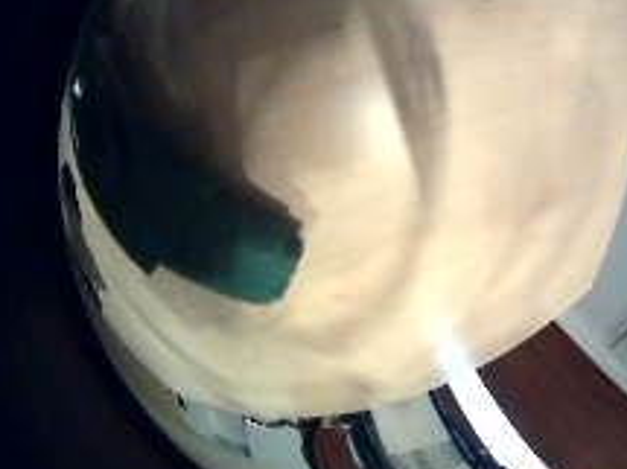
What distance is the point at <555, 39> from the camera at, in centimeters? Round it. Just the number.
2

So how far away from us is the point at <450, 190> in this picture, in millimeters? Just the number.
73

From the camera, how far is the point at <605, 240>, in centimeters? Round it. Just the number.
9

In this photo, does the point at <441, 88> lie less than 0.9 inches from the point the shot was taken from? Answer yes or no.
No

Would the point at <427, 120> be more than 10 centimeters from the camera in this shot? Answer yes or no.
No

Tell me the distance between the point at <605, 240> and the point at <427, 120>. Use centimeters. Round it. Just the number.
25

